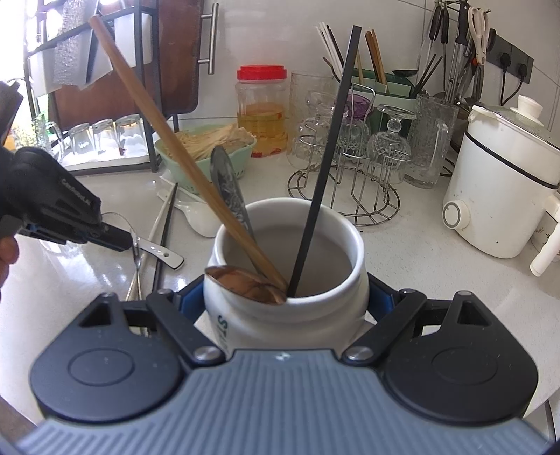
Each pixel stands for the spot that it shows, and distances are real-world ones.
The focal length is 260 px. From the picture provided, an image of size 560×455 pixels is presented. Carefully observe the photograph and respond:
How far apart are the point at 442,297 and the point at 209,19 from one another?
0.580m

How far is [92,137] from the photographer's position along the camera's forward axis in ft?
1.391

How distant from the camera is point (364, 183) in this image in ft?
1.270

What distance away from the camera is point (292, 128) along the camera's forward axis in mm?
474

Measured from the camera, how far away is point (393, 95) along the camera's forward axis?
0.396 metres

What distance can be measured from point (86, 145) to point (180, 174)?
32.9cm

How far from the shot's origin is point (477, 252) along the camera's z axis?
0.283m

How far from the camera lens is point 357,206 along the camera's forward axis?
0.344 metres

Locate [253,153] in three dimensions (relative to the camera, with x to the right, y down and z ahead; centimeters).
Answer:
(-5.5, -11.4, 46.2)

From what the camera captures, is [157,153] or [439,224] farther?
[157,153]

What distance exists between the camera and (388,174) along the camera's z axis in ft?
1.237

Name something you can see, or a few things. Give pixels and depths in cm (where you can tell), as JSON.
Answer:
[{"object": "white crock", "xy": [290, 308]}, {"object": "black stick", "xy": [328, 157]}, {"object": "red-lidded jar", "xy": [261, 109], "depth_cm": 43.6}, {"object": "metal spoon", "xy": [228, 182]}, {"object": "wire glass rack", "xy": [344, 195]}, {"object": "wooden stick", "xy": [175, 149]}]

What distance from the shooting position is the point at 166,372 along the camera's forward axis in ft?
0.149

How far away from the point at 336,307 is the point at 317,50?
20.30 inches

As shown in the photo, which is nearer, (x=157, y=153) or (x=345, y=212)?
(x=345, y=212)

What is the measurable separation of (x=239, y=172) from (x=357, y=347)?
35.2cm

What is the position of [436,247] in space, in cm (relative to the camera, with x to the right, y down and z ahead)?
(19.9, 4.1, 29.3)

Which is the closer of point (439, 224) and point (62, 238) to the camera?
point (62, 238)
